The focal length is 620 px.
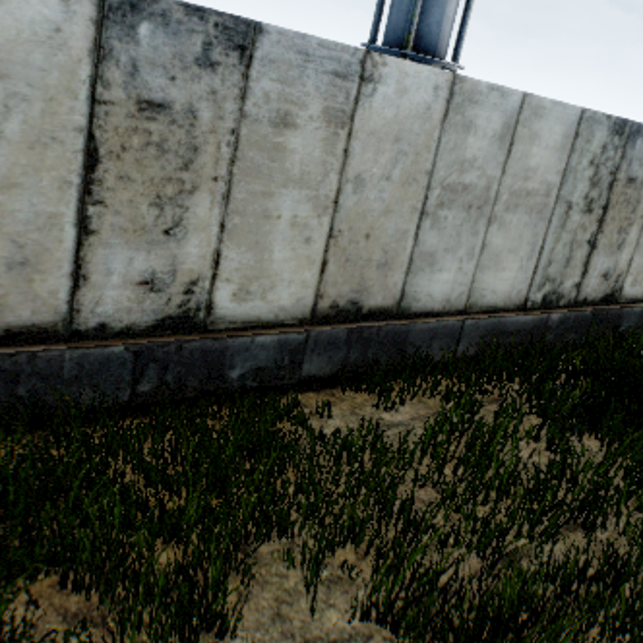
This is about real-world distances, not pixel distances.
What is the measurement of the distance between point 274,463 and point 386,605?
165cm

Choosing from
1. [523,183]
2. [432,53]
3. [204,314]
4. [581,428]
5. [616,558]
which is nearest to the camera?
[616,558]

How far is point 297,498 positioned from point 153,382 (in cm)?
179

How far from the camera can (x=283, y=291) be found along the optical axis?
257 inches

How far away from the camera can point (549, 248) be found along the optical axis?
339 inches

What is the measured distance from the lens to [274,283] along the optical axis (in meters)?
6.41

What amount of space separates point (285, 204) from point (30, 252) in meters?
2.27

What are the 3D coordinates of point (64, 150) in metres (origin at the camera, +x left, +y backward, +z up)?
(1.98, -4.84, 1.35)

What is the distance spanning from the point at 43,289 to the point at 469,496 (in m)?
4.06

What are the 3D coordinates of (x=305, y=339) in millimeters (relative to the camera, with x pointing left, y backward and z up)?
(161, -6902, -165)

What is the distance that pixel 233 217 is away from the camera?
19.2 ft

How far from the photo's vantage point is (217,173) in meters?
5.56

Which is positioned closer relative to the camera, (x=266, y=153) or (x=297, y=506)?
(x=297, y=506)

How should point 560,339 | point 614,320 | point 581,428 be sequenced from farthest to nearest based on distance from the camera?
point 614,320, point 560,339, point 581,428

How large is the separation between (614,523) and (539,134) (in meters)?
4.56

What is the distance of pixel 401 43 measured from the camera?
27158 mm

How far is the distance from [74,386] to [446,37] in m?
26.9

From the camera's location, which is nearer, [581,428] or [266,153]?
[266,153]

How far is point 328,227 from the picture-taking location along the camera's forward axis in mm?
6451

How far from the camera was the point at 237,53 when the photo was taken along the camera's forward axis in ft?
16.9

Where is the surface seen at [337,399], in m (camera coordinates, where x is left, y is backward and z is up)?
(-0.21, -7.27, -0.86)

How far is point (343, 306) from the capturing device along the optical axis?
7040 millimetres

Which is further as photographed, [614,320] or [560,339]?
[614,320]
